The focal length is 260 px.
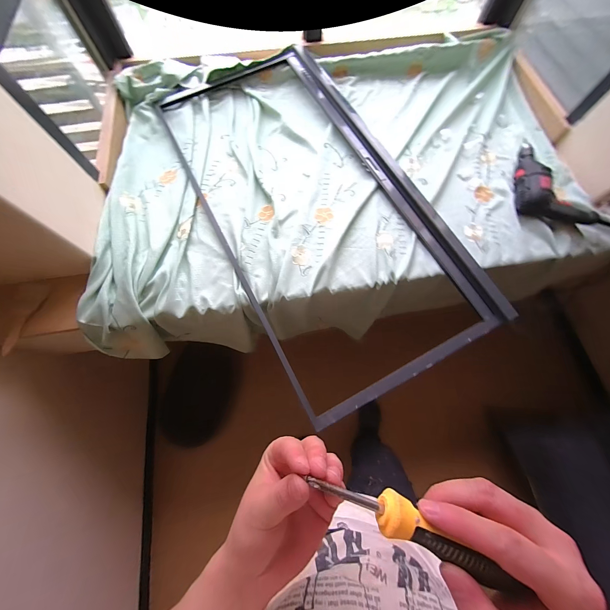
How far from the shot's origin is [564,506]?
3.776 ft

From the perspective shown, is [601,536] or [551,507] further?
[551,507]

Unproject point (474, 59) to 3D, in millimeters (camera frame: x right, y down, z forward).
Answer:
(615, -890, 929)

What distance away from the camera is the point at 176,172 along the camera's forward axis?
82.9 cm

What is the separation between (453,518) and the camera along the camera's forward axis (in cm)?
16.3

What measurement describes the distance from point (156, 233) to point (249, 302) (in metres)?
0.337

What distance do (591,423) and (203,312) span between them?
1513 millimetres

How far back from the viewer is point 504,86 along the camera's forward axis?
88.5 centimetres

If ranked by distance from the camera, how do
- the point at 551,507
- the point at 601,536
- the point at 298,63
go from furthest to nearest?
the point at 551,507 > the point at 601,536 > the point at 298,63

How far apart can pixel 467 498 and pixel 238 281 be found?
628mm

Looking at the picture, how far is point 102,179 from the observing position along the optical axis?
2.469 feet

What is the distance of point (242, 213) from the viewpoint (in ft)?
2.489

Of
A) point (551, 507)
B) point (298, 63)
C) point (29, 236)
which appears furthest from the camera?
point (551, 507)

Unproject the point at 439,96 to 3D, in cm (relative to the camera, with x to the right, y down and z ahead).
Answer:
(47.9, -74.5, 91.6)

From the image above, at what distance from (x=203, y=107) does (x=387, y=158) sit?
0.677 meters

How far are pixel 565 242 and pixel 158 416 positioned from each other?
1768mm

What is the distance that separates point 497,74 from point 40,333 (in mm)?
1680

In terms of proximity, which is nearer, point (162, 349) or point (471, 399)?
point (162, 349)

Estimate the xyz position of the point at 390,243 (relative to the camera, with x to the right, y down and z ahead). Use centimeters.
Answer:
(24.6, -17.8, 73.6)

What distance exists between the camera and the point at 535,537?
0.163 metres

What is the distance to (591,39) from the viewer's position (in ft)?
3.592

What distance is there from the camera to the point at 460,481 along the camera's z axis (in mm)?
190

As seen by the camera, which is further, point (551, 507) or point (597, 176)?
point (551, 507)
